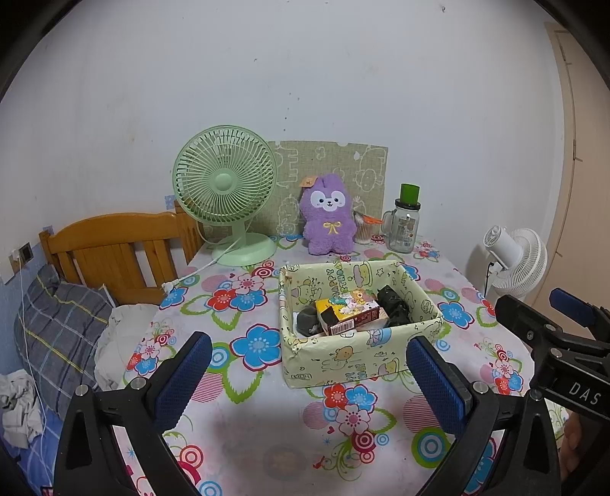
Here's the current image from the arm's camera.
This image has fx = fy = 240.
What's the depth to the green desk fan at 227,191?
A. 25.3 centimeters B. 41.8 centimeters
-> B.
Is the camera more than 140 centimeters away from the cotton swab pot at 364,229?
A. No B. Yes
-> A.
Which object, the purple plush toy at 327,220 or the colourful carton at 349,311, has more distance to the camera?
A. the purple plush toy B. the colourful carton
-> A.
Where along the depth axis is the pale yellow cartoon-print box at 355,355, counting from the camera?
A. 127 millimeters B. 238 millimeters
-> B.
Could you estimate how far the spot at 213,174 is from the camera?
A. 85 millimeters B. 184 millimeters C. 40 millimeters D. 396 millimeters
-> D.
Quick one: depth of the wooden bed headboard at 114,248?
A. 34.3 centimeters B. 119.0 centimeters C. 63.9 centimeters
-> C.
